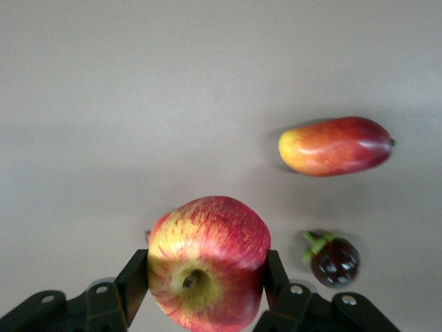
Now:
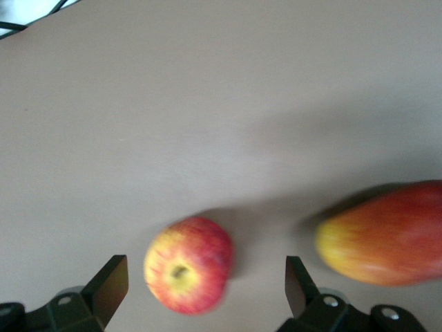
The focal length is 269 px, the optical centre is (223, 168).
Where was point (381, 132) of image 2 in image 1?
[343, 83]
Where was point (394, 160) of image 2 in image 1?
[346, 104]
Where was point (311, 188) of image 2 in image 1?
[286, 112]
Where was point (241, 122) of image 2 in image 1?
[250, 54]
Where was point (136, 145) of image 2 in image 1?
[168, 52]
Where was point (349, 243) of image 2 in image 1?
[300, 144]
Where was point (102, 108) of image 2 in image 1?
[147, 16]
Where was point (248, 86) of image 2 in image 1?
[263, 27]
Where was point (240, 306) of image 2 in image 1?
[218, 185]
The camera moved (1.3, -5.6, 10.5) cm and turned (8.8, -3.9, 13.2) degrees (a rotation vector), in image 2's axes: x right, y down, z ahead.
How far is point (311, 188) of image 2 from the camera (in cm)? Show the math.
In image 1: (286, 112)
Lens distortion: small
Without the rotation = (286, 112) rotated by (-8.8, 3.9, -13.2) degrees = (294, 138)
Disparity in y = 138 - 188 = -50 px
Pixels from centre = 138 - 168 = -30 px
Depth = (focal length * move down - pixels from centre * move ahead) / disparity = (269 * (-5.6) - (-30) * 10.5) / (-50) = (-1506.4 - (-315)) / (-50) = -1191.4 / (-50) = 23.8 cm
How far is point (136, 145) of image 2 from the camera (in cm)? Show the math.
In image 1: (168, 52)
Lens distortion: small
Without the rotation = (168, 52) rotated by (-8.8, 3.9, -13.2) degrees = (170, 112)
Disparity in x = 170 - 136 = 34 px
Pixels from centre = 170 - 223 = -53 px
Depth = (focal length * move right - pixels from centre * move ahead) / disparity = (269 * 1.3 - (-53) * 10.5) / 34 = (349.7 - (-556.5)) / 34 = 906.2 / 34 = 26.7 cm
